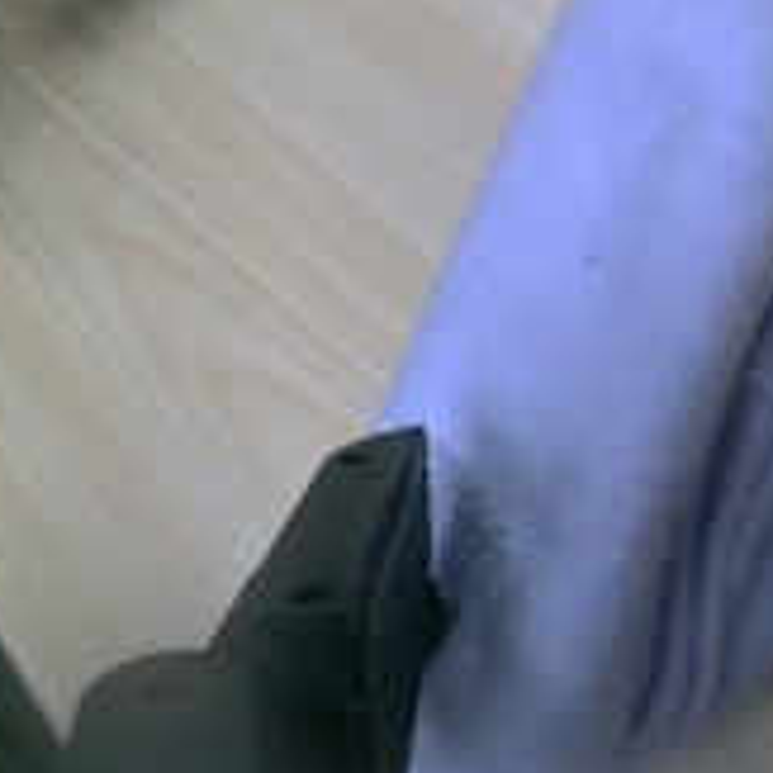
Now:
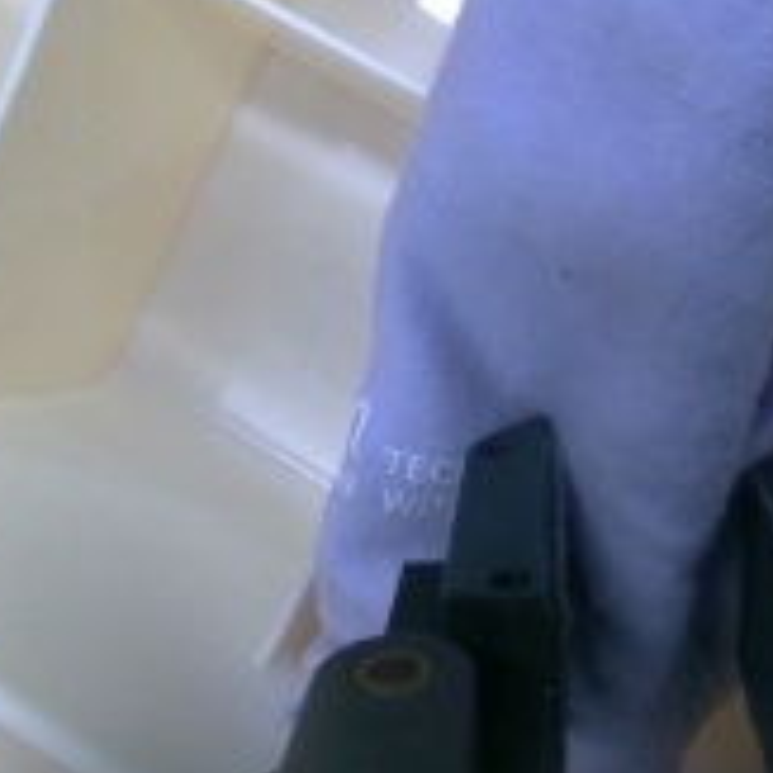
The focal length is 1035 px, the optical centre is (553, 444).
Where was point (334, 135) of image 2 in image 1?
out of view
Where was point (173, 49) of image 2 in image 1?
out of view
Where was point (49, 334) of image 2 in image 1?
out of view
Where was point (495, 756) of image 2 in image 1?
on the gripper
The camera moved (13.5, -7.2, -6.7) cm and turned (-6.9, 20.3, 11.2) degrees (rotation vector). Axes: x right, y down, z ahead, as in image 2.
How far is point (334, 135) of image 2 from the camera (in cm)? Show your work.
Match in image 1: out of view, so can't triangulate
Depth by eye ≈ 15.6 cm
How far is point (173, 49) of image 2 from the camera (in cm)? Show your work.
Match in image 1: out of view, so can't triangulate
Depth by eye ≈ 13.7 cm
